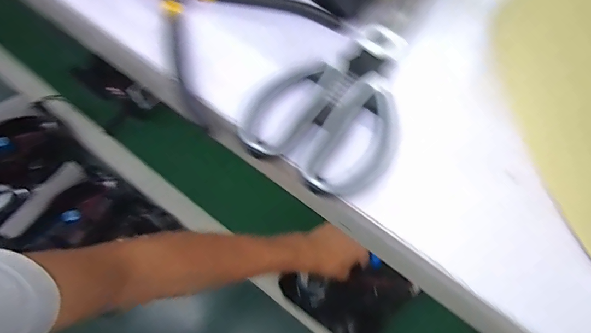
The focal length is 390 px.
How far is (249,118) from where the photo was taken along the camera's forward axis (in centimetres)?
23.8

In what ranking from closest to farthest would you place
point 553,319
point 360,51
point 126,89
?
1. point 553,319
2. point 360,51
3. point 126,89

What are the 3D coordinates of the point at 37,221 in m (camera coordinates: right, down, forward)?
(-0.412, 0.087, 0.695)

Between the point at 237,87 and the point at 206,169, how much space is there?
64.0 centimetres

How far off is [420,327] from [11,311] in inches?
20.05

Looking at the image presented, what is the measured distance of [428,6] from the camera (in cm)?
26.5

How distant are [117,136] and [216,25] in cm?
62.2

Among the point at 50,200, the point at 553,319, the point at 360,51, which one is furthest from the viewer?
the point at 50,200

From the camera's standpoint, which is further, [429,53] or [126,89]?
[126,89]

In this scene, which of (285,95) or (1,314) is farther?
(1,314)

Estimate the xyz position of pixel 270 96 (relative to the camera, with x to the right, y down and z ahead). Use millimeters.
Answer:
(-14, -44, 240)

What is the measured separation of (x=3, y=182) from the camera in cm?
74.9

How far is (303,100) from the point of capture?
235 mm

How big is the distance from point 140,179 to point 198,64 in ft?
1.923

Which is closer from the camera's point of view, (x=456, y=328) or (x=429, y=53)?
(x=429, y=53)

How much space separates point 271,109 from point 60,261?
0.274m

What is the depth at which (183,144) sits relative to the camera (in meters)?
0.850

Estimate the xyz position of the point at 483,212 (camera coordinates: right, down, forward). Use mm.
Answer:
(115, 28, 223)

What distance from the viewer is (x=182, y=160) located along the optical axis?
2.831 feet

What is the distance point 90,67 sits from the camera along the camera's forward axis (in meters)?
0.836

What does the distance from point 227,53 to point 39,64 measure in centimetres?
97.2

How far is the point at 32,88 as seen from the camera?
42.28 inches

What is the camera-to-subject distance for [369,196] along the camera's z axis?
21.3 centimetres
